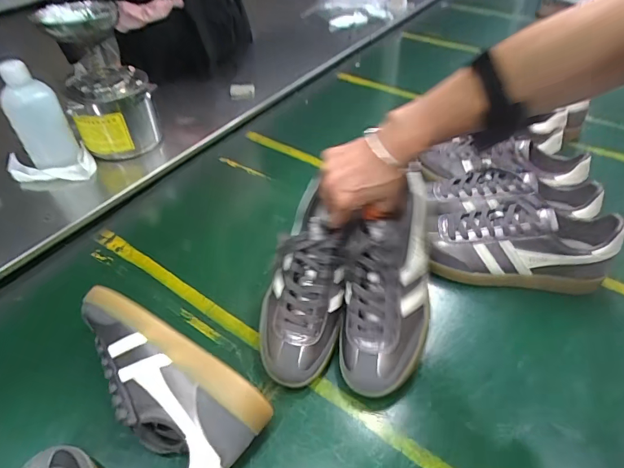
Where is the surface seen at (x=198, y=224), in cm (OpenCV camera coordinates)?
(-29.9, -2.4, 110.3)

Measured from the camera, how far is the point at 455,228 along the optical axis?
0.566 m

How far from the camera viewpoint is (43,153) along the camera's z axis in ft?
2.332

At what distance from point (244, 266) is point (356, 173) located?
3.035 feet

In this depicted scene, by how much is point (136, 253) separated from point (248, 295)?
77.4cm

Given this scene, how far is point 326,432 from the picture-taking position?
1.433 ft

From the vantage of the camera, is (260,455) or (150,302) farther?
(150,302)

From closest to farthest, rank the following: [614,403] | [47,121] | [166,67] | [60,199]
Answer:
[614,403], [47,121], [60,199], [166,67]

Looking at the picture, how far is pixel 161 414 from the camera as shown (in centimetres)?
39.6

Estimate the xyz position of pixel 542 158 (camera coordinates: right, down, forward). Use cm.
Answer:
(37.4, -12.2, 68.1)

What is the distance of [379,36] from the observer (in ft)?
4.665

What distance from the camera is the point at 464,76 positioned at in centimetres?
36.5

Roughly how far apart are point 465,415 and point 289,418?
0.186m

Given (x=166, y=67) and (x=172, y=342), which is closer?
(x=172, y=342)

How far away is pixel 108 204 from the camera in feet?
2.204

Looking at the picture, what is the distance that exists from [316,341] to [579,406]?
0.945 ft

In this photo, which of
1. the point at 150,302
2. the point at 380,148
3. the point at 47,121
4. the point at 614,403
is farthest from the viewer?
the point at 47,121

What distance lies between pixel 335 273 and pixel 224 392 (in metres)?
0.167

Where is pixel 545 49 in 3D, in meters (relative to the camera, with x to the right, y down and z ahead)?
(0.179, -0.141, 0.321)

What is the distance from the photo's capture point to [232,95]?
93.1 centimetres

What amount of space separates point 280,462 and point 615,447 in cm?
33.2

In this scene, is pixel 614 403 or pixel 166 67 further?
pixel 166 67
